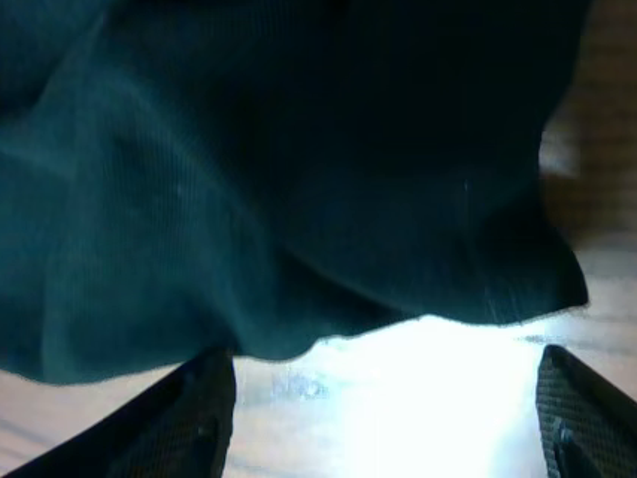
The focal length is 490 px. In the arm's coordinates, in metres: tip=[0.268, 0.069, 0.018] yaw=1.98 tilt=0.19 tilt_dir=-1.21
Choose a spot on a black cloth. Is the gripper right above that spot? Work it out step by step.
Black cloth: at (228, 118)
Going straight down, the gripper lands at: (399, 329)
Offset right in the picture: about -0.032 m
Offset up in the picture: about 0.049 m
Picture right, in the arm's axes = (cos(yaw), sin(yaw)) = (cos(1.98), sin(1.98)) = (-0.398, 0.917)
Picture up, in the arm's axes = (-sin(yaw), cos(yaw)) = (-0.917, -0.398)
Move = offset right * picture right + offset up * picture up = -0.032 * (-0.398, 0.917) + 0.049 * (-0.917, -0.398) = (-0.032, -0.049) m
Target = tip + move = (0.268, 0.069) + (-0.032, -0.049) = (0.236, 0.020) m
Distance to move = sqrt((-0.032)^2 + (-0.049)^2) = 0.059 m
Lined up (within 0.02 m)? 0.059 >= 0.02, so no
